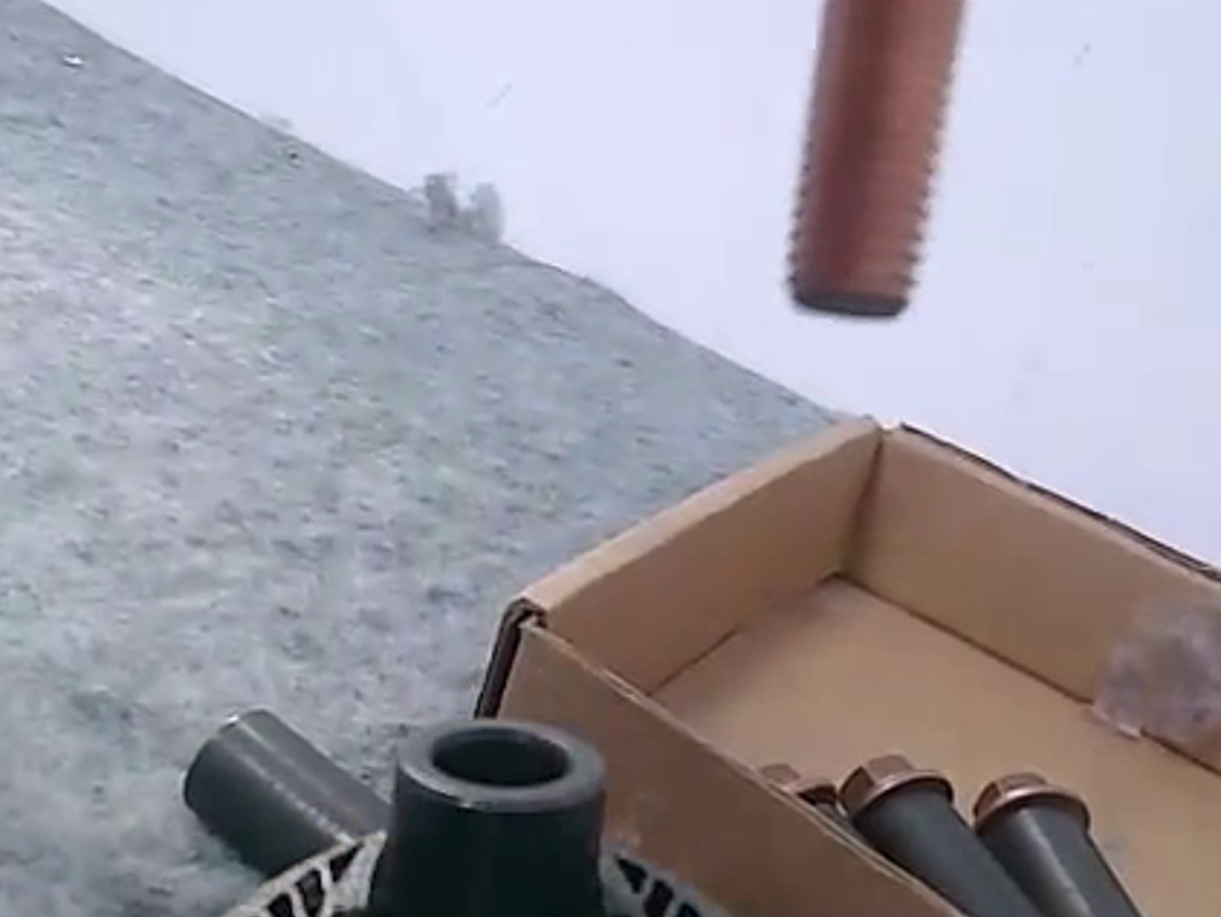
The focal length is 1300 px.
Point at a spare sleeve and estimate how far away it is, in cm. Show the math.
Location: (267, 779)
Endpoints: (237, 854), (319, 753)
Size in the image = sqrt((319 - 237)^2 + (854 - 753)^2) = 130 px
Real size: about 1.8 cm
Distance = focal length * real size / size in the image = 1300 * 1.8 / 130 = 18.0 cm
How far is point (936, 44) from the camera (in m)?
0.096
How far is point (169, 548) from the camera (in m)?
0.250
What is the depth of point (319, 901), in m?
0.114
